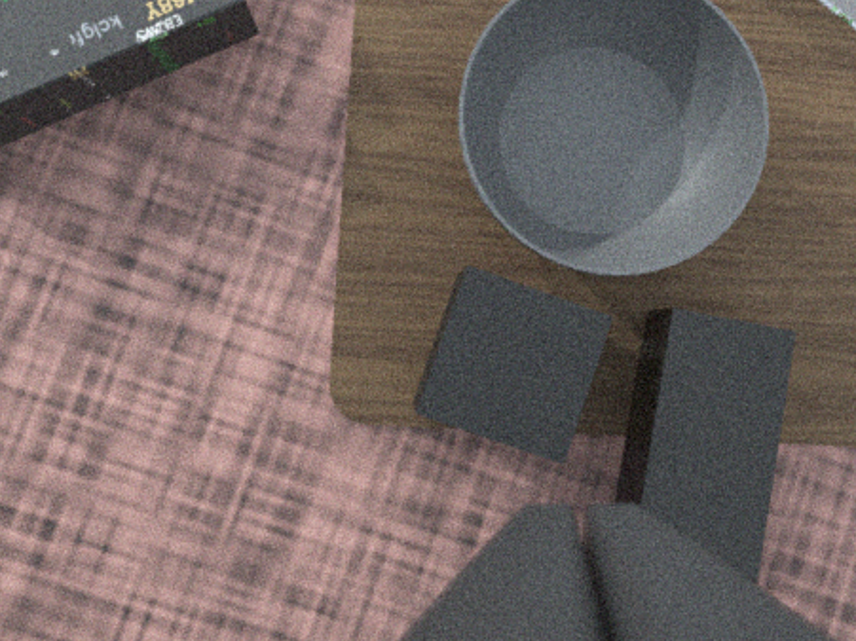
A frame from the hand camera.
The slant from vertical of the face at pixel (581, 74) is 90 degrees.
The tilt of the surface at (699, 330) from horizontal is 0 degrees.
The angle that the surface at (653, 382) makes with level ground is 88 degrees.
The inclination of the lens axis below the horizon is 88 degrees.
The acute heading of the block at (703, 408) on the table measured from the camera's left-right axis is 79 degrees.
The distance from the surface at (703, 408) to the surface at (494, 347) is 6.8 centimetres.
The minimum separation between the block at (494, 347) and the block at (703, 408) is 2.1 centimetres.
